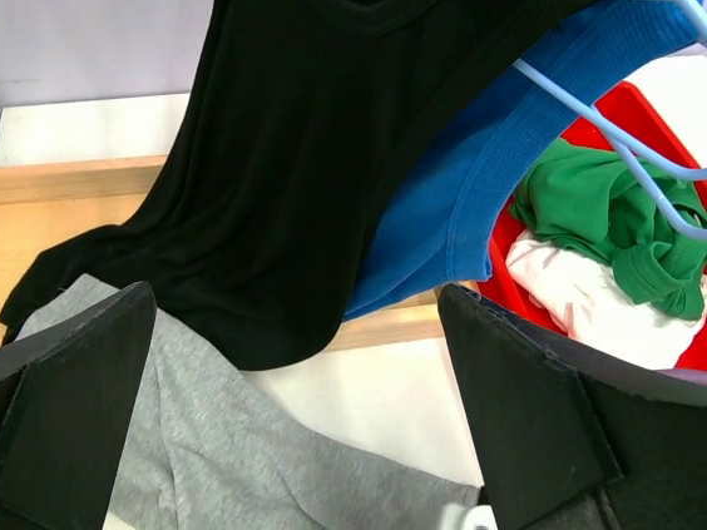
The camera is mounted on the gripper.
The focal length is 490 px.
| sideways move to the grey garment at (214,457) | 77 millimeters to the left. |
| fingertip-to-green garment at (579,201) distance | 449 millimeters. |
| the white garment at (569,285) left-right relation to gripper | Right. |
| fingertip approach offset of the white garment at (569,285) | 203 millimeters. |
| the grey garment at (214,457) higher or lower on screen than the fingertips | Lower. |
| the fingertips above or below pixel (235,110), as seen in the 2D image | Below. |
